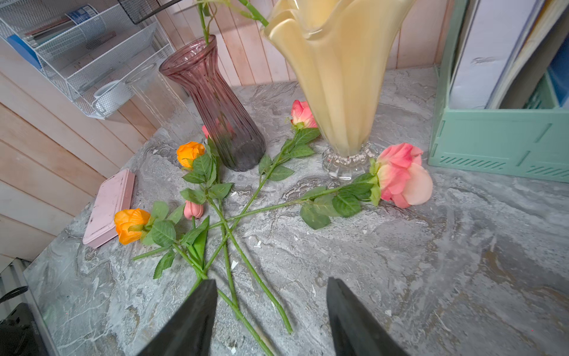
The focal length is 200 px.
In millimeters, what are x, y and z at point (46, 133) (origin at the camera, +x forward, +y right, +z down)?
(563, -642, -109)

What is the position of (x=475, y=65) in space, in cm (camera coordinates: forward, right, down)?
(22.8, 23.3, -11.7)

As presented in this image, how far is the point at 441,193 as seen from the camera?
26.6 centimetres

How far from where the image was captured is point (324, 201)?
30.5 centimetres

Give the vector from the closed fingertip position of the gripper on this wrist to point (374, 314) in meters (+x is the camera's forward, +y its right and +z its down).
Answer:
(0.122, 0.110, 0.091)

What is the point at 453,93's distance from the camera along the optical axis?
25.7 centimetres

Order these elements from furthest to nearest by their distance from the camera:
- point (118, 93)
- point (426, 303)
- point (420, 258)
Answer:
point (118, 93), point (420, 258), point (426, 303)

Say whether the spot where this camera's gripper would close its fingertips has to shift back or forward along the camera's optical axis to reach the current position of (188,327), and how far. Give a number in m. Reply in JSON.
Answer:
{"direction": "back", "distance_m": 0.030}

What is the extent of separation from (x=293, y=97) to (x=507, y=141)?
0.410 m

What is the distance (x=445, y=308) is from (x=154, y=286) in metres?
0.405

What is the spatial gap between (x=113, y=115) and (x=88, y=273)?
0.503 m

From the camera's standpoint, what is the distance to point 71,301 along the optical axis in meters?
0.383

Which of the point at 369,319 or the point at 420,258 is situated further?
the point at 420,258

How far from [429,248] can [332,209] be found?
120mm

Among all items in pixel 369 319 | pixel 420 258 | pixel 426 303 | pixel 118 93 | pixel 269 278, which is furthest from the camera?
pixel 118 93

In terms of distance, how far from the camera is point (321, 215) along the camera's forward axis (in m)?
0.298

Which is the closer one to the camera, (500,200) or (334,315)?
(334,315)

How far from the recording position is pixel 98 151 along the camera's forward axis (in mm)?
664

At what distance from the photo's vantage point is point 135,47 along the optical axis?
2.113 ft

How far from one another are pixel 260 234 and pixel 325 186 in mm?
132

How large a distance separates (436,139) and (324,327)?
0.260 meters

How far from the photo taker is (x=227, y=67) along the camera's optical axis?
730mm

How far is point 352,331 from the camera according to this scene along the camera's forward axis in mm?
68

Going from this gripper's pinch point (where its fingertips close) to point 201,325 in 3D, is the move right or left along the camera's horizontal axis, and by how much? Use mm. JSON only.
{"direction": "left", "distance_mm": 28}

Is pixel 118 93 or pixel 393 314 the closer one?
pixel 393 314

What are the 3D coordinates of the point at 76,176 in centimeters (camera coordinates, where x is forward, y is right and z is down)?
(62.8, -62.0, 0.3)

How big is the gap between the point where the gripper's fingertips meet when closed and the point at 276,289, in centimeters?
19.6
